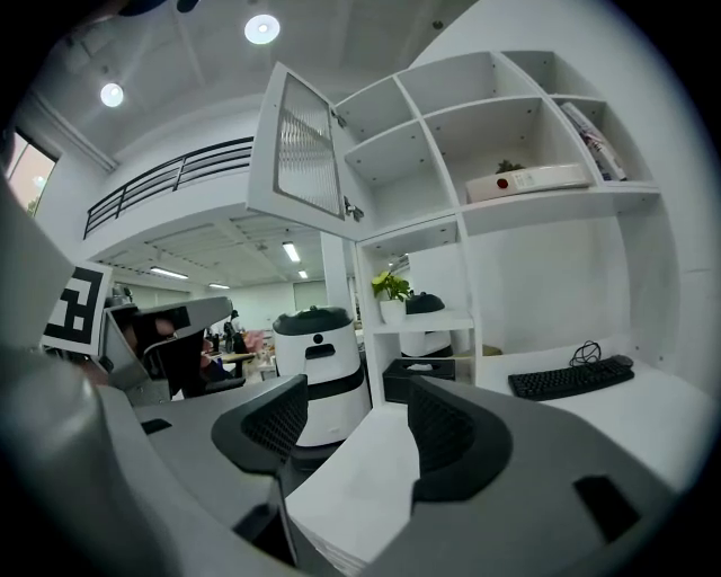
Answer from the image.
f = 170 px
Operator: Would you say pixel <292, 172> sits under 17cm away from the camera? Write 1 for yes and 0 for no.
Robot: 0
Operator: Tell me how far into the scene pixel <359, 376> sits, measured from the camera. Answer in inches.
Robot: ~39.0in
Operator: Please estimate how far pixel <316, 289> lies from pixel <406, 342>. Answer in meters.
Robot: ~4.540m
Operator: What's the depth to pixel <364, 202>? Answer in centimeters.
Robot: ~56.7cm
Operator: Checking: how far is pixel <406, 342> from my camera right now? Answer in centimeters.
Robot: ~108.8cm
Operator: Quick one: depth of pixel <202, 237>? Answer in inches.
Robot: ~96.1in
